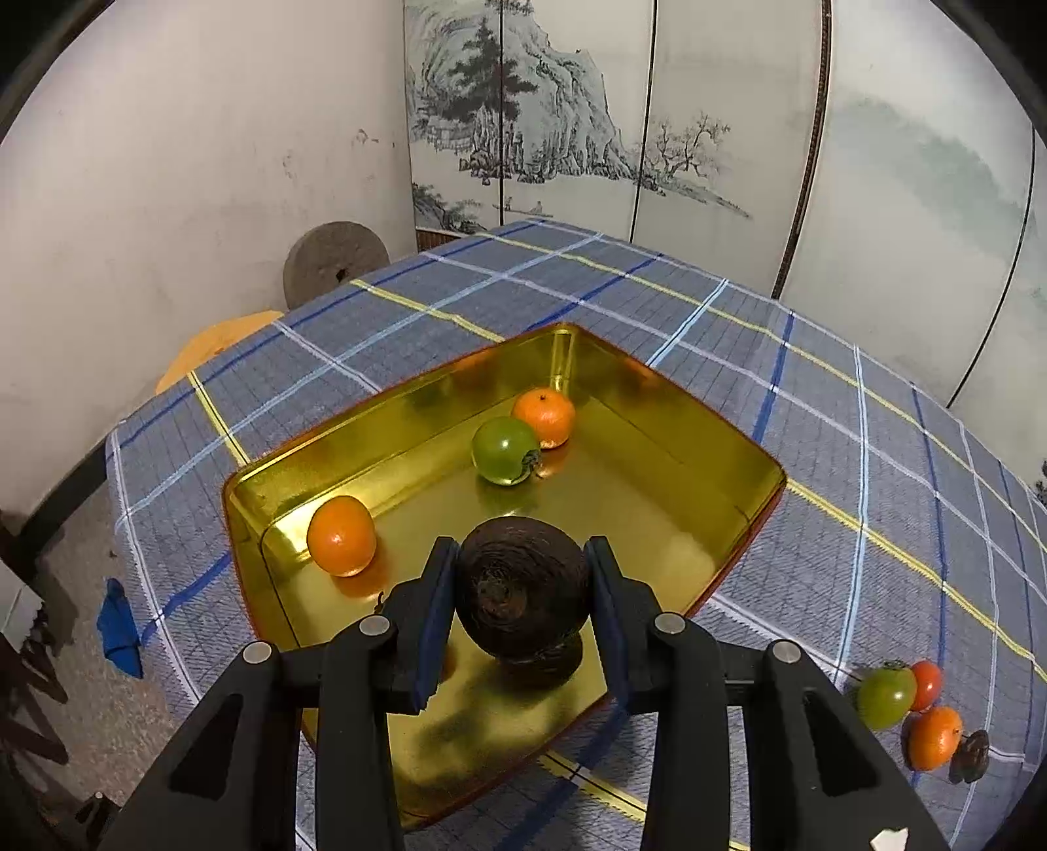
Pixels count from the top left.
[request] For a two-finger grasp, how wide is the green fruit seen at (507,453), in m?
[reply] 0.036 metres
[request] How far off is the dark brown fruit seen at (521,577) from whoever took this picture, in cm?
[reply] 10.3 centimetres
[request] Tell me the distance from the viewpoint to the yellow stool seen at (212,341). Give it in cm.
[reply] 66.8 centimetres
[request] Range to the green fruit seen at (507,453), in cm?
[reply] 21.2 centimetres
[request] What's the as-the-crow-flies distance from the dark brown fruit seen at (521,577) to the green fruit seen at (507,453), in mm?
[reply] 113 millimetres
